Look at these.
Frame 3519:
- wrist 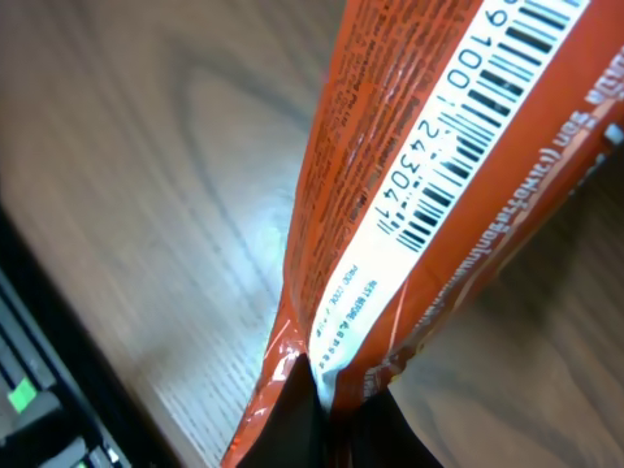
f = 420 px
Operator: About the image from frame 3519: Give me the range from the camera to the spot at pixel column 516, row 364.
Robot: 6.8 inches
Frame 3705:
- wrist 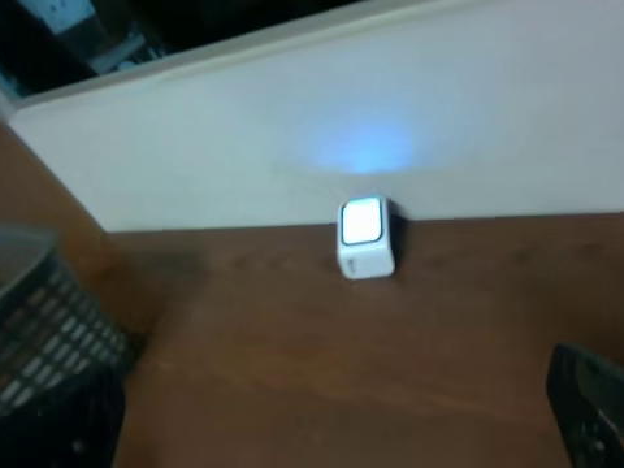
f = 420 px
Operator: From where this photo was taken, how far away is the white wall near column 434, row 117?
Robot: 24.0 inches
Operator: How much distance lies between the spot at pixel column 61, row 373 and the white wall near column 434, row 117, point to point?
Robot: 26.1 inches
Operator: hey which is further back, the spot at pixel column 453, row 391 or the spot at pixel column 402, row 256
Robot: the spot at pixel column 402, row 256
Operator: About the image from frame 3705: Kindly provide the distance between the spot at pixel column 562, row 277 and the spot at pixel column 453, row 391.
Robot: 9.2 inches
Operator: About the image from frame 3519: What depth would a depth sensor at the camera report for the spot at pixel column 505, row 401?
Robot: 7.0 inches
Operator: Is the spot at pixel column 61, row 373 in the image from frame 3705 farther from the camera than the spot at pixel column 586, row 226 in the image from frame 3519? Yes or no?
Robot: yes
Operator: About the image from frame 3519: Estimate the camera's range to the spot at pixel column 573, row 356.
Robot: 6.5 inches
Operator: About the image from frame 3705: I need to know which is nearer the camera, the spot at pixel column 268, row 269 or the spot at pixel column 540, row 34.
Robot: the spot at pixel column 540, row 34
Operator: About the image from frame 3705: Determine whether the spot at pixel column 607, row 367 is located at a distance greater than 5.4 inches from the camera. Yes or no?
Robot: no
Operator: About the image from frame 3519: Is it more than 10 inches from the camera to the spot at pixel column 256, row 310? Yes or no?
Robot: no
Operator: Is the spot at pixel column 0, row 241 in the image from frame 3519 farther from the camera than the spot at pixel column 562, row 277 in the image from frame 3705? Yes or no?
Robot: no
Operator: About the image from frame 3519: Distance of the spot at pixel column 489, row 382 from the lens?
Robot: 7.0 inches
